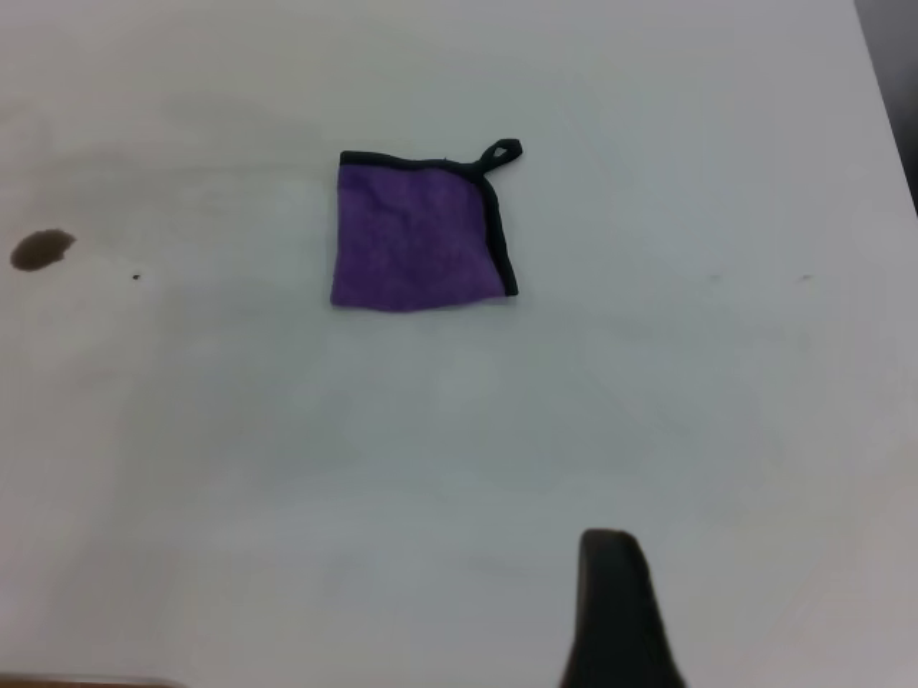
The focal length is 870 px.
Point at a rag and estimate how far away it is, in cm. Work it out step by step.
Pixel: (419, 235)
Endpoints: (337, 222), (500, 227)
Apparent size = √((500 − 337)² + (227 − 222)²) = 163 px
Real size ≈ 10.7 cm
Depth = focal length × real size ÷ apparent size = 870 × 10.7 ÷ 163 = 57.1 cm
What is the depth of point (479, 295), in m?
0.550
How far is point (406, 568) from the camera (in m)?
0.473
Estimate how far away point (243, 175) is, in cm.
60.1
